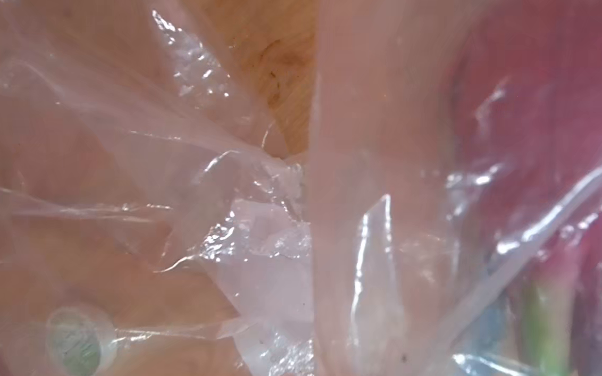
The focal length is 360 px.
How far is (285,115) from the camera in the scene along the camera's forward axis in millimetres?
185

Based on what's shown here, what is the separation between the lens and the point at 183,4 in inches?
7.97

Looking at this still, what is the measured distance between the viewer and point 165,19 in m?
0.21

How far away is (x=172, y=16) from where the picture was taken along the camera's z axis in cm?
20.6

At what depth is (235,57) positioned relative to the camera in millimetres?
193

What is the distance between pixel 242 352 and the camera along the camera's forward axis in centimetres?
21.1

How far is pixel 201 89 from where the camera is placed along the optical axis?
203 millimetres

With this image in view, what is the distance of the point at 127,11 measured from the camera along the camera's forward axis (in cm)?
21.6

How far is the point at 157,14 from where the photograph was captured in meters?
0.21
